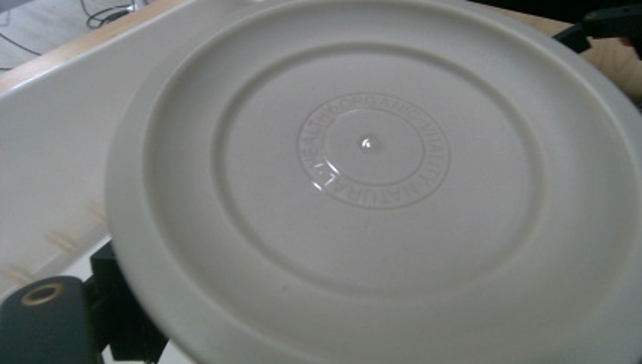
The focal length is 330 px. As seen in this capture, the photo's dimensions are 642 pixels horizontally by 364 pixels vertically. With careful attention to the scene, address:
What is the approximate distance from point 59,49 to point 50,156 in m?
0.276

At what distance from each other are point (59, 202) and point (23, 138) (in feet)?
0.132

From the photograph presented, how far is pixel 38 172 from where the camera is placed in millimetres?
171

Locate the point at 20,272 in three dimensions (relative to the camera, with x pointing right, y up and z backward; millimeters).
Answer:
(-165, -50, -179)

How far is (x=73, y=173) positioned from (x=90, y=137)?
2.3 cm

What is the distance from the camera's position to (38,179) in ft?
0.565

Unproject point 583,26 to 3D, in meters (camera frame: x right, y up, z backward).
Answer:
(0.202, 0.118, -0.249)

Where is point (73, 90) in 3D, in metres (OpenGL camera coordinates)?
(-0.128, 0.047, -0.169)

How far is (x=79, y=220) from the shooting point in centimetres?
19.4

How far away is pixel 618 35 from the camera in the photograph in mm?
234

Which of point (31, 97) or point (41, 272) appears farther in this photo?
point (41, 272)

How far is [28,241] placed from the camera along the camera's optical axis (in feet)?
0.584

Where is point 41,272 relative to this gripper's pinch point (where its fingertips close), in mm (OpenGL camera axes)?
(-170, -45, -74)

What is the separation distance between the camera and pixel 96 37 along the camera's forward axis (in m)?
0.372

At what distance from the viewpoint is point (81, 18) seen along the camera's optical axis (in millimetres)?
1556

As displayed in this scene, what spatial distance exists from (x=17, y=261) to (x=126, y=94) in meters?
0.108

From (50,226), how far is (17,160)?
0.139 feet

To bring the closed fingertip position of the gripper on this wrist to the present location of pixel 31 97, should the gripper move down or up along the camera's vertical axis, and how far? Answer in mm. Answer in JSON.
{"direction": "up", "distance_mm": 47}

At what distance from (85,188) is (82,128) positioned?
0.121 ft

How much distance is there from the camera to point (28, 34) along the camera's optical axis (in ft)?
4.861

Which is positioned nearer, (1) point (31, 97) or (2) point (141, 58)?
(1) point (31, 97)

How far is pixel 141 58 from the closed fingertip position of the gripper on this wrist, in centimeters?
15.6

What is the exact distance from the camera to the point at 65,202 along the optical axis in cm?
18.6
